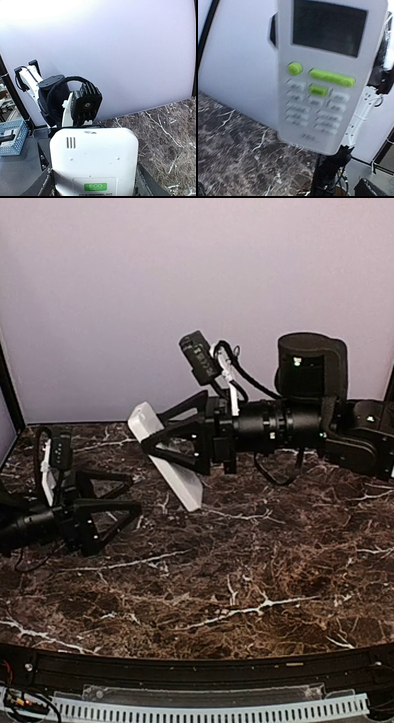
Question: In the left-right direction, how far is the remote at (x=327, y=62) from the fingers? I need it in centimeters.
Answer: 2.4 cm to the right

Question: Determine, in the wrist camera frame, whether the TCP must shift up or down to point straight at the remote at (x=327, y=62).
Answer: Up

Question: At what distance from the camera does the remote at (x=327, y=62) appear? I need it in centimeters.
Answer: 9.6 cm

